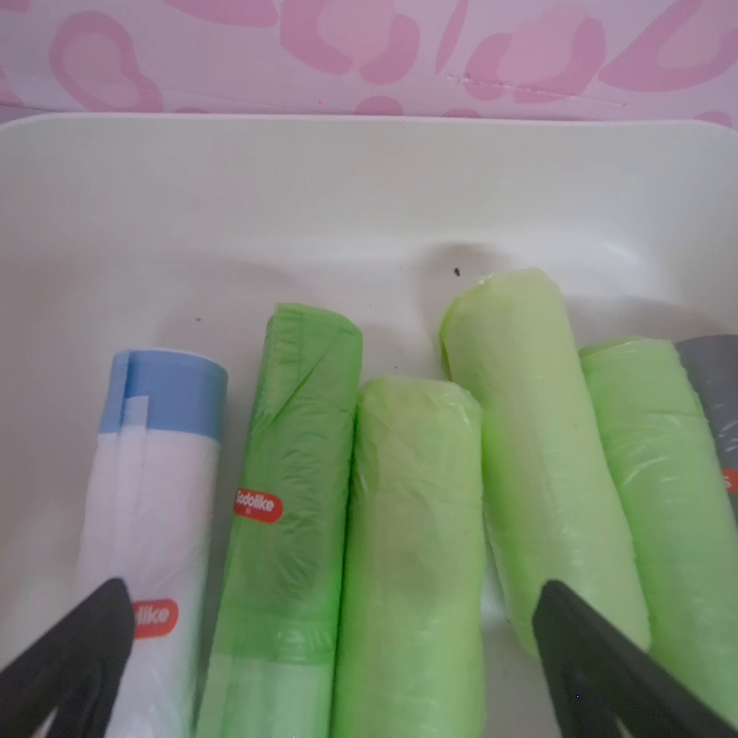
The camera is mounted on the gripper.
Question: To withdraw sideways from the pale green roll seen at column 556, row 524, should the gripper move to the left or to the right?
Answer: left

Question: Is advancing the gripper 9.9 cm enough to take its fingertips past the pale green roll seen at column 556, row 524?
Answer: yes

